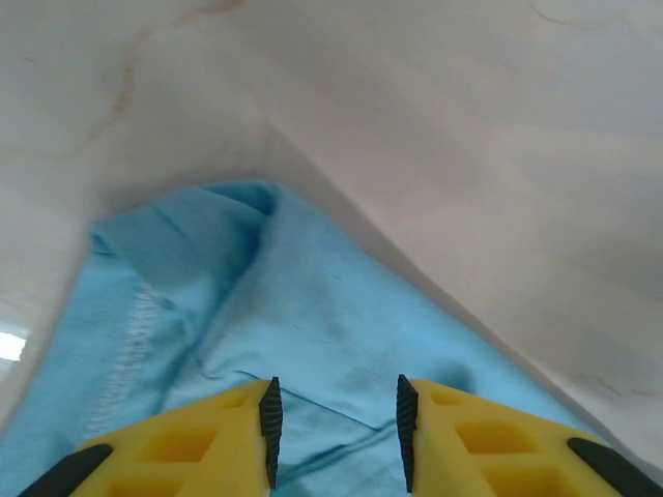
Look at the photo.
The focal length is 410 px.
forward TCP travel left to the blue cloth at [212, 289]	2.2 cm
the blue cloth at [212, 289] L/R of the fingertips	Left
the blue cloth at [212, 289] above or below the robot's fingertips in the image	Above
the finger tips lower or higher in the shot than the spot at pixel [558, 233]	Lower
